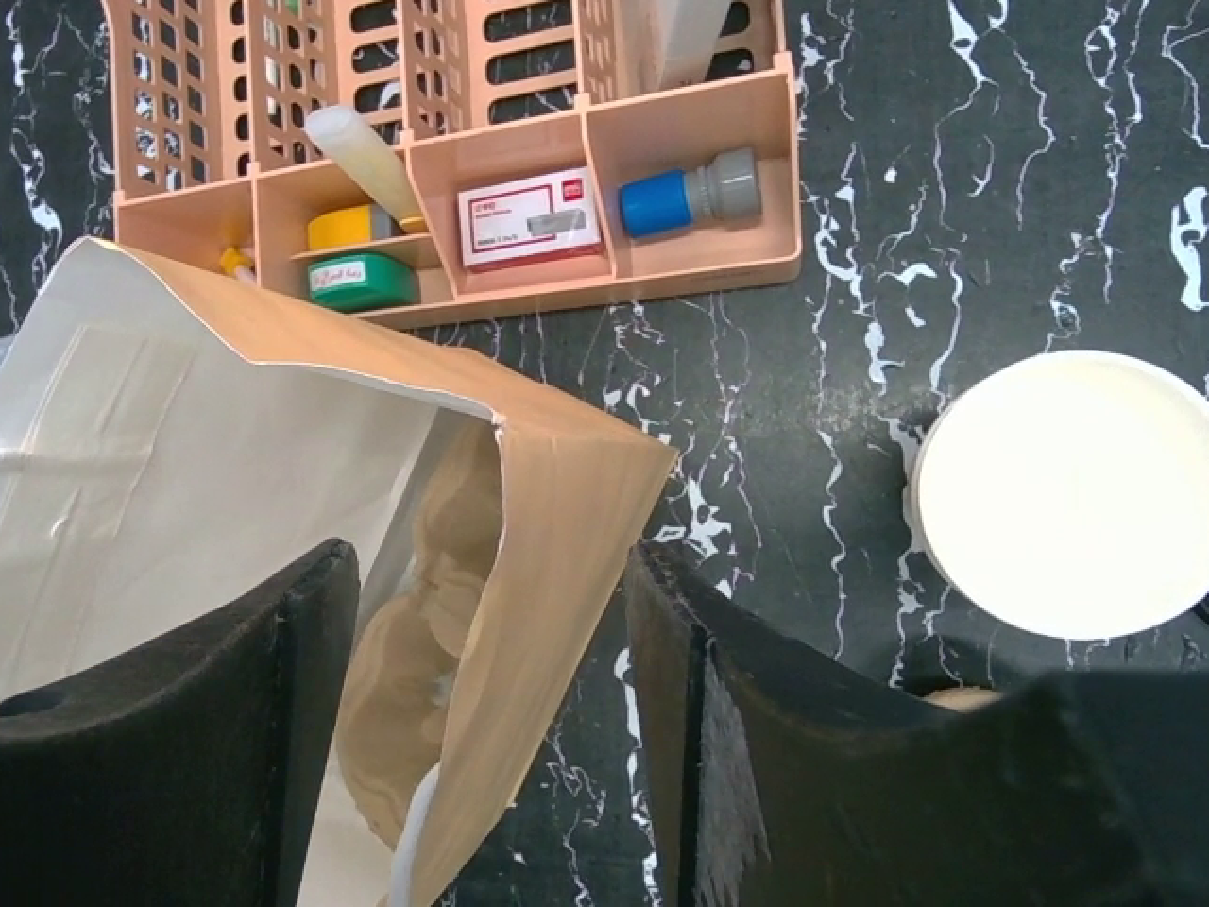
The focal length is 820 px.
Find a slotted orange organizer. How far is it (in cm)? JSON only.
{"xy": [218, 159], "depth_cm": 48.7}
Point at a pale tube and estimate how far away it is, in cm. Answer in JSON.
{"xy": [340, 131], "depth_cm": 32.9}
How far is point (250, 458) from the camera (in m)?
0.288
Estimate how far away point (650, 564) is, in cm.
13.1
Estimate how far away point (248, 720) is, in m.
0.091
